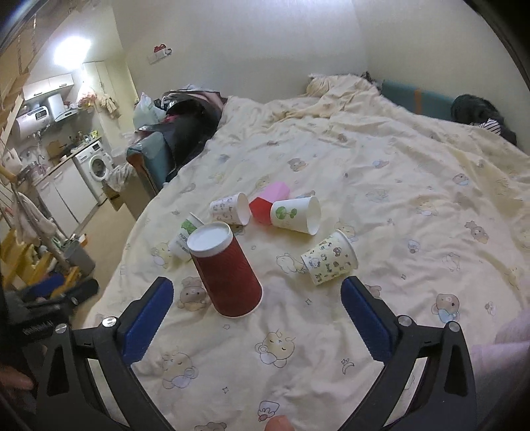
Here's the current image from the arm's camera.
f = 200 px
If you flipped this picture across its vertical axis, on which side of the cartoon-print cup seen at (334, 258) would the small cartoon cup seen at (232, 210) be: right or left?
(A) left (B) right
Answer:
B
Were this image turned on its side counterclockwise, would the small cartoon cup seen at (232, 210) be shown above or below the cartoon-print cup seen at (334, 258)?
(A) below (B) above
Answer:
A
